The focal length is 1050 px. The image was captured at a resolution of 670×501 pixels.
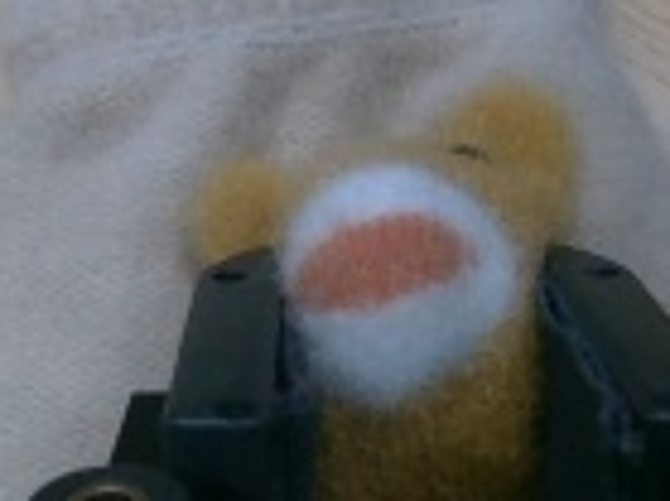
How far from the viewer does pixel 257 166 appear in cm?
12.3

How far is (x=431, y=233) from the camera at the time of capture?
0.09m

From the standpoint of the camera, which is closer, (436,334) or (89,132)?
(436,334)

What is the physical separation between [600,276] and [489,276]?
0.036 ft

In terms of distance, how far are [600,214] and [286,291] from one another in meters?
0.04

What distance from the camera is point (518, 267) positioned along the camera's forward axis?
0.09 m

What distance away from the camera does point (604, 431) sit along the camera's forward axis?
0.244 feet

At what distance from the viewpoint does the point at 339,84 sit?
13.9 cm

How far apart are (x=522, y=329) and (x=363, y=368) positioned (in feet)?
0.05

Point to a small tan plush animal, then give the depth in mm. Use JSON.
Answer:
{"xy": [397, 315], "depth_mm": 85}

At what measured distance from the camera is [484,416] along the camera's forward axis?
0.284 feet

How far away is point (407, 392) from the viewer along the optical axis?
0.09 meters

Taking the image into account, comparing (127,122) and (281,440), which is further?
(127,122)

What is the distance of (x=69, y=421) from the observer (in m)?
0.12

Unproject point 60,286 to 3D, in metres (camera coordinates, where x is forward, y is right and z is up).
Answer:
(0.128, -0.034, -0.004)

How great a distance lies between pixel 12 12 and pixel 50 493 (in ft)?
0.30

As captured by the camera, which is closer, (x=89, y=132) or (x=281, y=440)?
(x=281, y=440)

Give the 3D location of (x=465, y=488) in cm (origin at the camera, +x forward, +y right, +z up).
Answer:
(8.7, 1.1, -2.0)
